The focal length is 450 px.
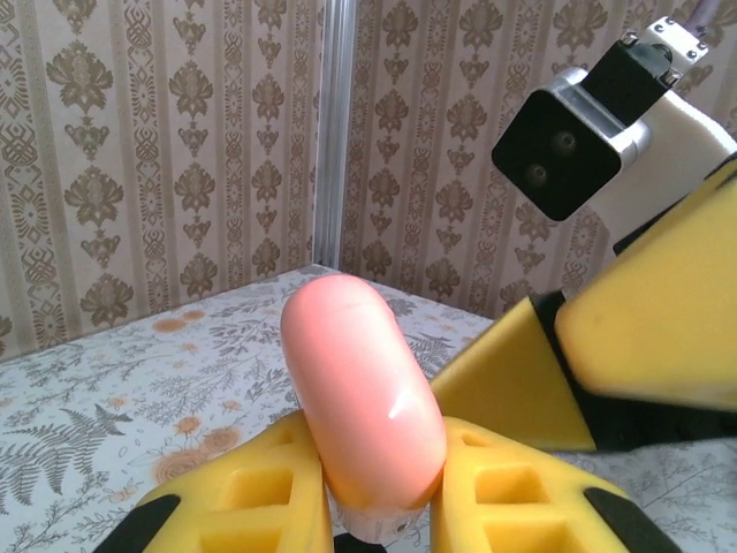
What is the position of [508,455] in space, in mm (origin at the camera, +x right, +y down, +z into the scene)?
(22, 28, 71)

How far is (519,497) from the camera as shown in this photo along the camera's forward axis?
2.70 inches

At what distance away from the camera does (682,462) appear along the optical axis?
0.421 metres

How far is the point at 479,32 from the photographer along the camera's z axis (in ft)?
2.193

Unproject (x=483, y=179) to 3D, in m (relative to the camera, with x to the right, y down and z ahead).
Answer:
(0.178, -0.157, 0.720)

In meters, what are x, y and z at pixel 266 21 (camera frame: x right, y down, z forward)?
(-0.163, -0.393, 0.684)

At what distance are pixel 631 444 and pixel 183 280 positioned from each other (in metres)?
0.651

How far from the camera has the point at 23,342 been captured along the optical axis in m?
0.520

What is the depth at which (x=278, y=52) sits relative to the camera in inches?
28.29

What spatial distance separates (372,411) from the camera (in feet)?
0.215

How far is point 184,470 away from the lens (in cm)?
35.8

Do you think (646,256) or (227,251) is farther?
(227,251)

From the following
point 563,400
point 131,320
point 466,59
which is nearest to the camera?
point 563,400

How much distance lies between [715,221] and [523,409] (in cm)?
10.1

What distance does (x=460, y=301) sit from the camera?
79.5 cm

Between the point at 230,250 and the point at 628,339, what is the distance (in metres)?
0.729

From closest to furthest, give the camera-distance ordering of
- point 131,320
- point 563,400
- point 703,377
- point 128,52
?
point 703,377, point 563,400, point 128,52, point 131,320

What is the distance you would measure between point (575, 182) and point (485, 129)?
0.580 m

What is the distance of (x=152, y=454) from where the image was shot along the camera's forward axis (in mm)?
371

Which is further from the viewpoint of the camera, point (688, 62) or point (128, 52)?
point (128, 52)

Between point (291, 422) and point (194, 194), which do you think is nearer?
point (291, 422)

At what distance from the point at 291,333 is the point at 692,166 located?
0.145 metres

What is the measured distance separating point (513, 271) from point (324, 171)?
40.2cm
